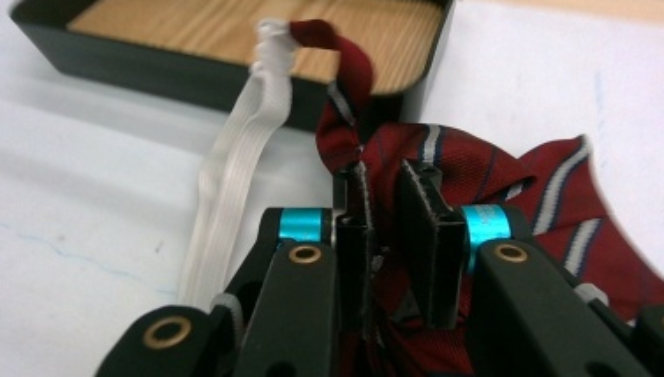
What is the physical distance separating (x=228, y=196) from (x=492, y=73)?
0.133 meters

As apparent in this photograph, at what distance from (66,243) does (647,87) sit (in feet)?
0.810

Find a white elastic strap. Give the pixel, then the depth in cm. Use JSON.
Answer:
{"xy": [235, 171], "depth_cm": 15.1}

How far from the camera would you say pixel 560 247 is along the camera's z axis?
0.344ft

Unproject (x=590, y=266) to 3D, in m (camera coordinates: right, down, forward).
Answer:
(0.069, 0.021, 0.099)

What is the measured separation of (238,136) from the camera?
6.06 inches

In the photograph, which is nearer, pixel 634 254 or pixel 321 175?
pixel 634 254

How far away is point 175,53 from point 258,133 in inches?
1.76

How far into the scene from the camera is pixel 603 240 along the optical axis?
0.344 ft

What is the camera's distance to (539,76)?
0.174 m

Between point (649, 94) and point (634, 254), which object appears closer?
point (634, 254)

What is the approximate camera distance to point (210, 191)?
0.148 m

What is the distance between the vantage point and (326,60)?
0.572 ft

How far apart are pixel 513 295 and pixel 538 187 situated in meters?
0.080

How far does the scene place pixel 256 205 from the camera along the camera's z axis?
143mm

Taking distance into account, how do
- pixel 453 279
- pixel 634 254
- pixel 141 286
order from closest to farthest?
pixel 453 279, pixel 634 254, pixel 141 286

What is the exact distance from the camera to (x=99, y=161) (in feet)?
0.531

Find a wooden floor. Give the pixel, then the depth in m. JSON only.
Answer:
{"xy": [192, 22], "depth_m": 0.200}

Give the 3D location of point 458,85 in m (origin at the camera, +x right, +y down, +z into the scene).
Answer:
(0.059, -0.048, 0.175)
